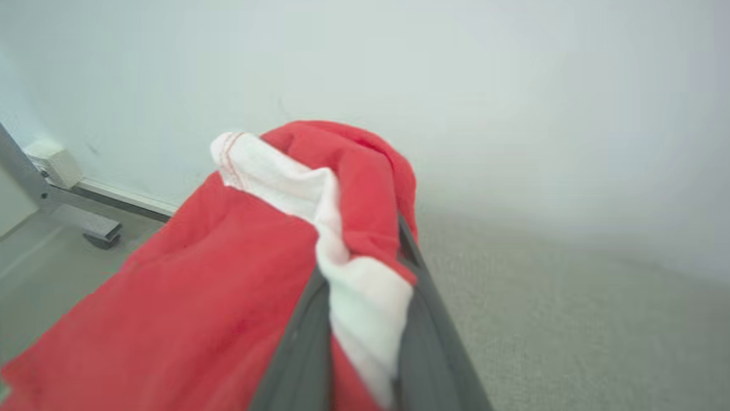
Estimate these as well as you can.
Between the spot at (33, 241) and the spot at (82, 65), the lens is nearest to the spot at (82, 65).
The distance of the spot at (497, 210) from the spot at (109, 181) is about 72.6 cm.
Straight-line distance, the spot at (565, 134) to the spot at (38, 46): 75.2 cm.
In the real scene, the spot at (167, 76) and the spot at (82, 65) are separated by 15.9 cm, point to point.
The spot at (38, 46) is at a depth of 44.5 cm.
